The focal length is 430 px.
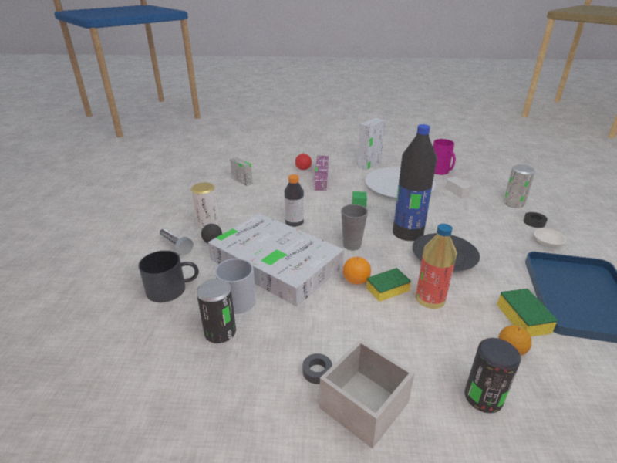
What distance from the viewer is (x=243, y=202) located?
1365 mm

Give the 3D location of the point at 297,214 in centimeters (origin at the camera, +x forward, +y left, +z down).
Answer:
(122.2, 3.2, -5.0)

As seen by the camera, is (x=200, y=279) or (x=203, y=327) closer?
(x=203, y=327)

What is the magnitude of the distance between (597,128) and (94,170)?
7.050 ft

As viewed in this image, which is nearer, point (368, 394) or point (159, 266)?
point (368, 394)

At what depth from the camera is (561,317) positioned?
0.928 m

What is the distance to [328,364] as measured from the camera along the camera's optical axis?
0.802m

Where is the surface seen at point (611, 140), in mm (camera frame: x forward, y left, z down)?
(1824, -1292, -390)

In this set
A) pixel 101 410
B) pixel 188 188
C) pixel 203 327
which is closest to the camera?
pixel 101 410

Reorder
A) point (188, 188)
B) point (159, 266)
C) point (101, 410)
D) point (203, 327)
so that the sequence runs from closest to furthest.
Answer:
1. point (101, 410)
2. point (203, 327)
3. point (159, 266)
4. point (188, 188)

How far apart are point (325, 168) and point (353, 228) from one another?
45.2cm

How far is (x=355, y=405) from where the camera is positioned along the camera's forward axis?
2.185 ft

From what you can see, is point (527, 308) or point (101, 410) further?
point (527, 308)

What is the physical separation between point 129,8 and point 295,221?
145.1 cm

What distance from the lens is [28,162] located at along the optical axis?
163.0 cm

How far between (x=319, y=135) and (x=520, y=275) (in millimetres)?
1084

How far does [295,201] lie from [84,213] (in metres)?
0.658

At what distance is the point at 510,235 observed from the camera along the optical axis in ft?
3.949

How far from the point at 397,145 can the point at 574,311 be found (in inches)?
39.76

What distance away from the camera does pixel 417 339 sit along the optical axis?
880mm

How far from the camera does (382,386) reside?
2.549 feet

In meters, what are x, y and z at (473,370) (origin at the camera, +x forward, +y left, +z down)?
(0.724, -0.279, 0.235)

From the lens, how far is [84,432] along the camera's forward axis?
2.324 ft
